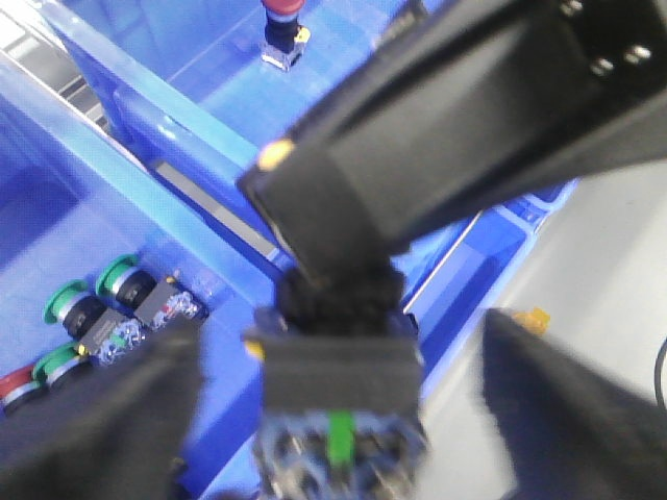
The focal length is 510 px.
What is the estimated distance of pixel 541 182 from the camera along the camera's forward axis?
8.7 cm

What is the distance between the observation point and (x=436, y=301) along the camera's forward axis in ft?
3.33

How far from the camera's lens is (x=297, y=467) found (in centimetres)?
10.6

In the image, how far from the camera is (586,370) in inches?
3.41

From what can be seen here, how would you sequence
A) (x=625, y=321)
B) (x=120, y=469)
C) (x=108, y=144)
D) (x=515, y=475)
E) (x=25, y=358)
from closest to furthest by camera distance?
(x=120, y=469) < (x=515, y=475) < (x=108, y=144) < (x=25, y=358) < (x=625, y=321)

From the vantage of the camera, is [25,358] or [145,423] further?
[25,358]

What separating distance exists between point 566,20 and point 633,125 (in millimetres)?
22

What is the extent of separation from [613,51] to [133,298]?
1.173 ft

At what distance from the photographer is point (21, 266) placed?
41.3 cm

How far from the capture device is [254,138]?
476 millimetres

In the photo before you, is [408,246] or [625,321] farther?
[625,321]

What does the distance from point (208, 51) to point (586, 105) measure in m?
0.48

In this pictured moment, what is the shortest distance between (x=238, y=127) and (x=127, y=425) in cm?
42.5

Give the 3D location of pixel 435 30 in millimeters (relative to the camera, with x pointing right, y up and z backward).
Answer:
(16, 31, -81)

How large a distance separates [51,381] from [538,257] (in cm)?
119.7

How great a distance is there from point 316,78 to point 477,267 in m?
0.66

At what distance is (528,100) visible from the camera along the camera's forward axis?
91 millimetres

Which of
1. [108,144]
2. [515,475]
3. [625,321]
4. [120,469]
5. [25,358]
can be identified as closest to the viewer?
[120,469]

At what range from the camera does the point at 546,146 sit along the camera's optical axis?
0.09m

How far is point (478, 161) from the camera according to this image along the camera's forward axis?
0.299 ft

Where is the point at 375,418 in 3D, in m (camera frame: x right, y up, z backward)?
(0.008, -0.037, -0.100)

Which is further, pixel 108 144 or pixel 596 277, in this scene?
pixel 596 277

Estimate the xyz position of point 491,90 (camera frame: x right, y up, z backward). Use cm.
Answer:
(2.7, 2.4, -9.0)
